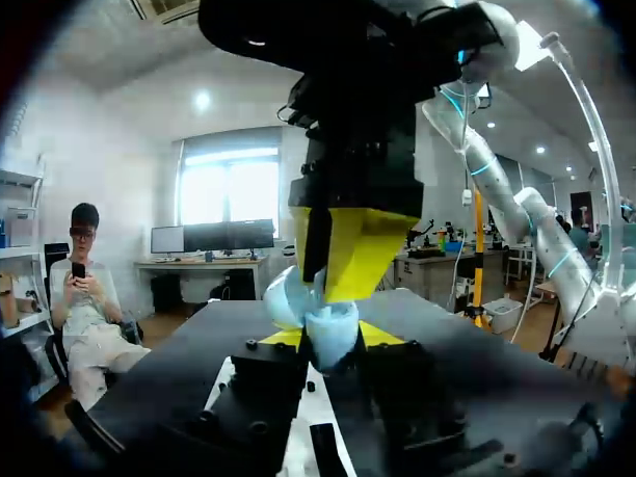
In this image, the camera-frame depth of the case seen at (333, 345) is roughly eight centimetres.
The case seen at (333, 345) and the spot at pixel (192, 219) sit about three hundred twenty centimetres from each other.
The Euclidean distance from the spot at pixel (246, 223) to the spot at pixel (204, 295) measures one hundred fifteen centimetres.
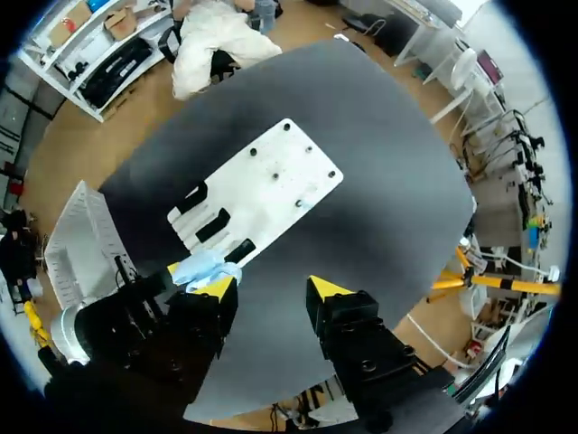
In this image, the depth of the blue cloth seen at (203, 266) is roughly thirteen centimetres.
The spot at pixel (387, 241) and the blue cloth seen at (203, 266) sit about thirty-four centimetres from each other.
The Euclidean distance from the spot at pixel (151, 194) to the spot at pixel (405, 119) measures sixty-one centimetres.
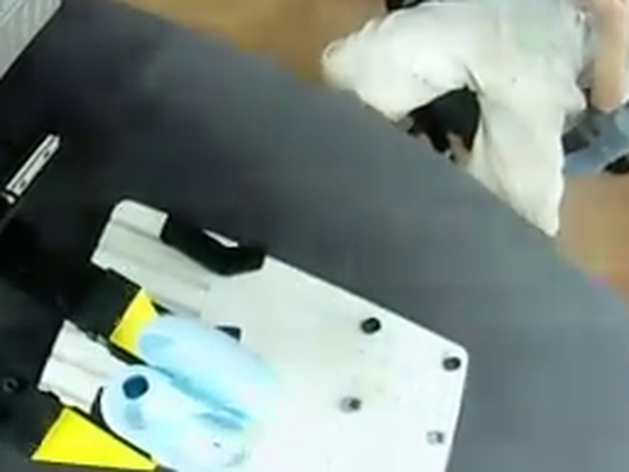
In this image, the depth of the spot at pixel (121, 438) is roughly fourteen centimetres.
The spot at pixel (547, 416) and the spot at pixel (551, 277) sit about fourteen centimetres from each other.
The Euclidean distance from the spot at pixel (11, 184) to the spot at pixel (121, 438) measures ten centimetres.
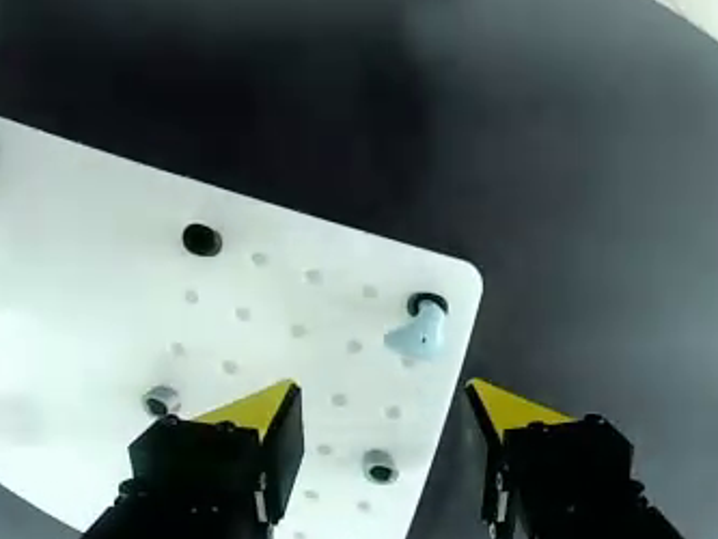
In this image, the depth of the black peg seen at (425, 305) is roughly fifteen centimetres.
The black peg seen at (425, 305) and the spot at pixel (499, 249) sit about four centimetres from each other.
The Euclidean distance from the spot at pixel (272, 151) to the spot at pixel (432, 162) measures six centimetres.
